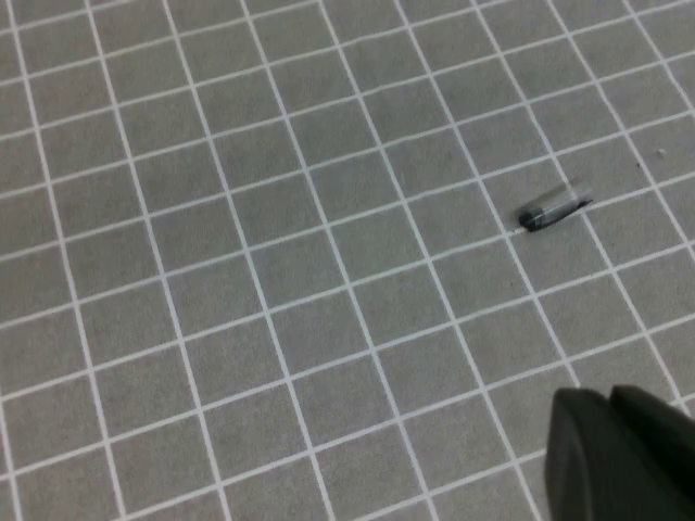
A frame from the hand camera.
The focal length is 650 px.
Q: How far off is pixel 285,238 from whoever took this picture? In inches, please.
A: 17.1 inches from the camera.
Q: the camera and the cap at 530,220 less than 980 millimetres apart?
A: yes
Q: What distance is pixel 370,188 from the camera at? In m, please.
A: Maybe 0.446 metres.
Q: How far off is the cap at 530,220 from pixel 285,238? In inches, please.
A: ~6.4 inches
